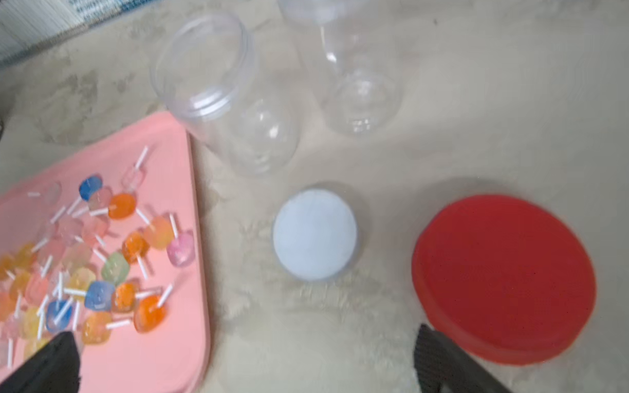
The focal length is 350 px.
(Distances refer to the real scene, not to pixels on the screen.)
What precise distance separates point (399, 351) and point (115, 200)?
0.795 ft

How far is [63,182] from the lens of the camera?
1.026 ft

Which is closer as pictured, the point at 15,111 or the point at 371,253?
the point at 371,253

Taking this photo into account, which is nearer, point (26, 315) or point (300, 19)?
point (300, 19)

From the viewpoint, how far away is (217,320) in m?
0.231

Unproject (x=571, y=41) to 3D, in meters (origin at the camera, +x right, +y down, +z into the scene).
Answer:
(0.156, -0.092, 0.241)

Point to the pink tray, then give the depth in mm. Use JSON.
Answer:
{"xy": [135, 387], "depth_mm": 225}

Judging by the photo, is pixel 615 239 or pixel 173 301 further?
pixel 173 301

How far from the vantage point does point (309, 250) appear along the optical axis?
22.2 cm

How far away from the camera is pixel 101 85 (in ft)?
1.192

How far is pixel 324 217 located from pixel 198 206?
106 mm

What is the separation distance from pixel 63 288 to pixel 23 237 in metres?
0.093

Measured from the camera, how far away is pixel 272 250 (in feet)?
0.786

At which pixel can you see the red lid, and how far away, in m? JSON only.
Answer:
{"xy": [503, 276], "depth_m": 0.177}

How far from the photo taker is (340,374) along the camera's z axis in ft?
0.672

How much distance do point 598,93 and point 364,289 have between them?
0.169m

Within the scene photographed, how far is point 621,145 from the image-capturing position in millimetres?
215

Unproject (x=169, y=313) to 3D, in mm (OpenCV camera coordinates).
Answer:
(-103, 76, 237)

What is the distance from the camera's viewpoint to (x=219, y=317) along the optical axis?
9.09 inches
